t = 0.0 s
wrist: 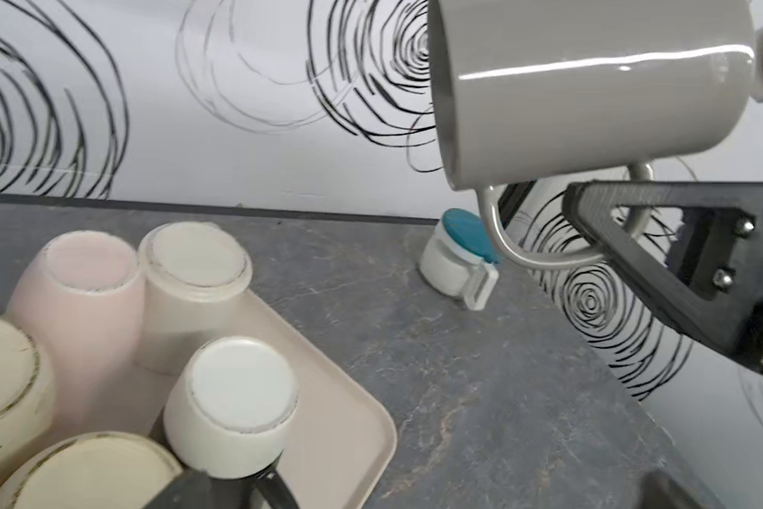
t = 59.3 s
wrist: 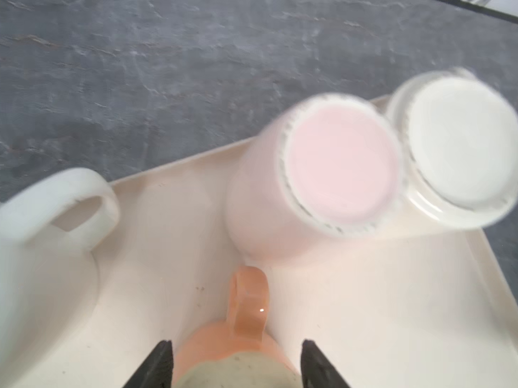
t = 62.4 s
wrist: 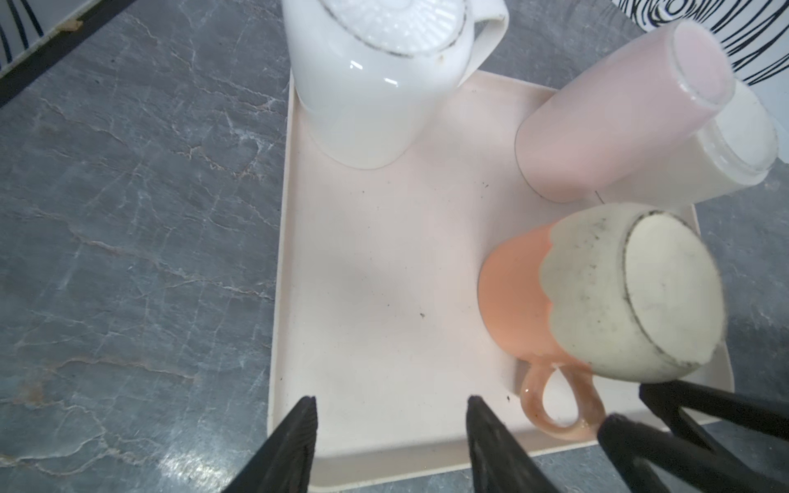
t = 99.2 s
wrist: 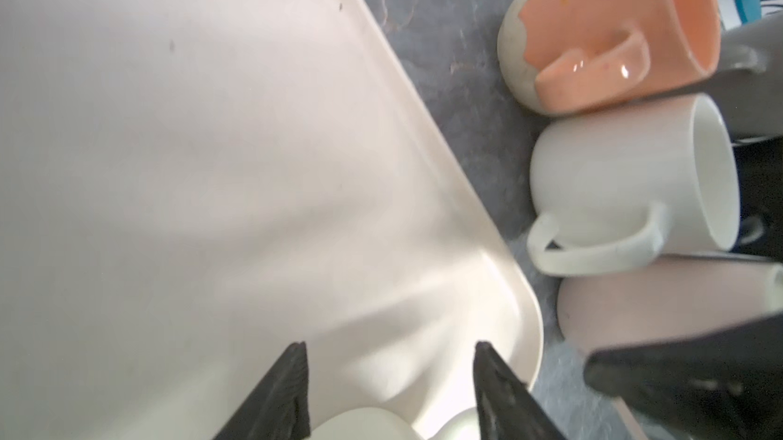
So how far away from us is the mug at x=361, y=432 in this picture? 13.3 cm
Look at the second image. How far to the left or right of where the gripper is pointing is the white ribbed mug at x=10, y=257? 8.7 cm to the left
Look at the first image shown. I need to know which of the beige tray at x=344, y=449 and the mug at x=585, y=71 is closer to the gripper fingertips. the mug
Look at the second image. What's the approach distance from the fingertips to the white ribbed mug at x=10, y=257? 1.6 cm
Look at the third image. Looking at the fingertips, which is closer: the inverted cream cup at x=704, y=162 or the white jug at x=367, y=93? the white jug
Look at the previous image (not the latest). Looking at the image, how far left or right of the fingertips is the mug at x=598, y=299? 9.5 cm to the right
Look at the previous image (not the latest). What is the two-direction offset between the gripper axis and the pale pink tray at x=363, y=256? 1.7 cm to the left, then 0.1 cm up
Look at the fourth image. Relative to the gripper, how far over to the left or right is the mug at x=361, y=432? 1.1 cm to the left
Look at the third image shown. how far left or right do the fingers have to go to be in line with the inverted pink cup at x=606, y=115 13.7 cm to the right
